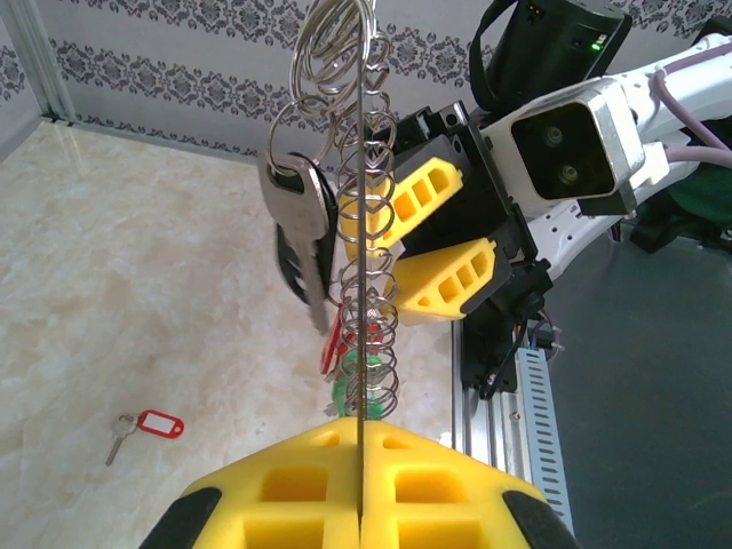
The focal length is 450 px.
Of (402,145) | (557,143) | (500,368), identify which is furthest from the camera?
(500,368)

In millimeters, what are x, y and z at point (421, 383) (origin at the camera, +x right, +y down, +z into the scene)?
(78, 130, 555)

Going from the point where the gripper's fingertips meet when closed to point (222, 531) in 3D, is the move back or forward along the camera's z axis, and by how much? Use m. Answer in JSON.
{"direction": "back", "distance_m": 0.038}

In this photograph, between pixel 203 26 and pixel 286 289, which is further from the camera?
pixel 203 26

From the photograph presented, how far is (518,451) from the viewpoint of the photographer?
0.52 m

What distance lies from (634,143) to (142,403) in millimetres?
501

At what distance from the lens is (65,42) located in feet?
2.39

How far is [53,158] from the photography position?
0.70m

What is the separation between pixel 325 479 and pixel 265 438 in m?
0.45

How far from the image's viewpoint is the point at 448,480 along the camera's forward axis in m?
0.07

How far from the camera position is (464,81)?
69.0 cm

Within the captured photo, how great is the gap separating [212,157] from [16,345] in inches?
16.20

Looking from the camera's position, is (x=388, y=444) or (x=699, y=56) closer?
(x=388, y=444)

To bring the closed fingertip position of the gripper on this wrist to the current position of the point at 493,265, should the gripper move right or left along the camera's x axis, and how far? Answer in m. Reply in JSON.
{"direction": "right", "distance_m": 0.066}

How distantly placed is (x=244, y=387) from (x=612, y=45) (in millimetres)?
461

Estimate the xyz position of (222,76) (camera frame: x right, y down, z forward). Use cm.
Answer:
(-22.4, -33.3, 73.6)

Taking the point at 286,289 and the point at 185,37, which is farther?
the point at 185,37

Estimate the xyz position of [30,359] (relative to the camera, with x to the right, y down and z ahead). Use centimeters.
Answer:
(-36.6, 9.1, 49.6)

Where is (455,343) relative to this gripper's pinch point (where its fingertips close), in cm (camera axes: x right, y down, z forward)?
(12.9, 5.3, 50.7)

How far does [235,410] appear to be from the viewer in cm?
49.9

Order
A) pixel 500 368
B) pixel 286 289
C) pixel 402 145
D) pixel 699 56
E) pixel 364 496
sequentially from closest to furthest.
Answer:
pixel 364 496, pixel 402 145, pixel 699 56, pixel 500 368, pixel 286 289

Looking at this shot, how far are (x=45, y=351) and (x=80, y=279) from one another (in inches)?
4.14

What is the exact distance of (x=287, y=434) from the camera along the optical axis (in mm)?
492

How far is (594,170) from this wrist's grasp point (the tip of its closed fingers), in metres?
0.15

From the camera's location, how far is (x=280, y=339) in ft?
1.85

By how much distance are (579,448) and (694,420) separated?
0.18m

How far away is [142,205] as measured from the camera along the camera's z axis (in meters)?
0.67
